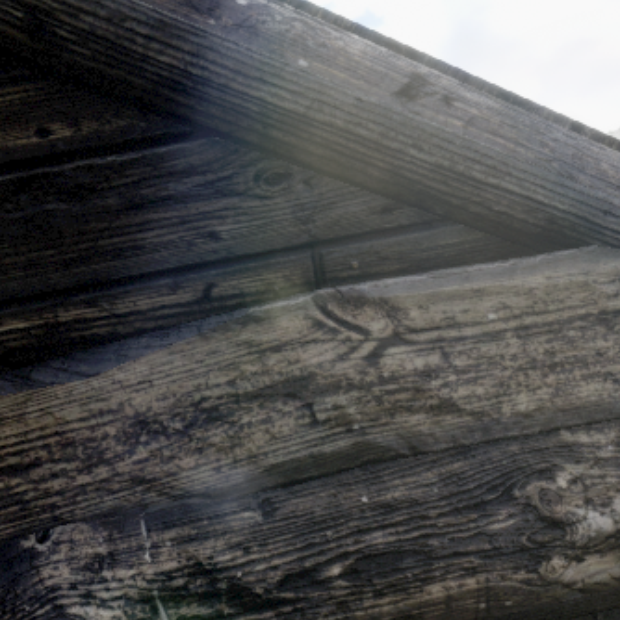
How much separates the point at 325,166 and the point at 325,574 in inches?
36.3

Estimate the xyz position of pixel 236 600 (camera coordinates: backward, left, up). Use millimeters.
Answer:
(-1201, 158, -624)

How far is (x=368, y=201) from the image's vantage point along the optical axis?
148 centimetres

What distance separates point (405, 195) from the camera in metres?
1.47

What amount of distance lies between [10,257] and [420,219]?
981 millimetres

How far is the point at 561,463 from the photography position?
4.55 feet

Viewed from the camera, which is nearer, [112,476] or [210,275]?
[112,476]

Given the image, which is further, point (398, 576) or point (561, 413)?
point (561, 413)

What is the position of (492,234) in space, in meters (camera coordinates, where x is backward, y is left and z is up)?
(-1.53, -0.44, 0.18)

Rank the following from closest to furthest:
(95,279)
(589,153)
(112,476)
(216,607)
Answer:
(216,607) < (112,476) < (95,279) < (589,153)

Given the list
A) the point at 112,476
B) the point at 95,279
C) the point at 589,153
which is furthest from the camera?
the point at 589,153

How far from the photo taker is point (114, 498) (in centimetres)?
128

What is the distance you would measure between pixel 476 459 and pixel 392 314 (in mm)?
389

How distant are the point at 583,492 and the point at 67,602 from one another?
1.16 metres

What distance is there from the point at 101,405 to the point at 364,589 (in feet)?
2.35

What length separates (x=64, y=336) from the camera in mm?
1401

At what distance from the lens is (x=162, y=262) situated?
142cm

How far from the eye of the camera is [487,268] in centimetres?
149

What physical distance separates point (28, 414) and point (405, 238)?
98 cm

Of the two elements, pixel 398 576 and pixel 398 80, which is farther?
pixel 398 80

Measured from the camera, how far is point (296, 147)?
4.60ft

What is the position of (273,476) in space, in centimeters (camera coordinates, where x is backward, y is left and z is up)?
(-133, 9, -38)

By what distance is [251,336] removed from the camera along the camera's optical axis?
138cm
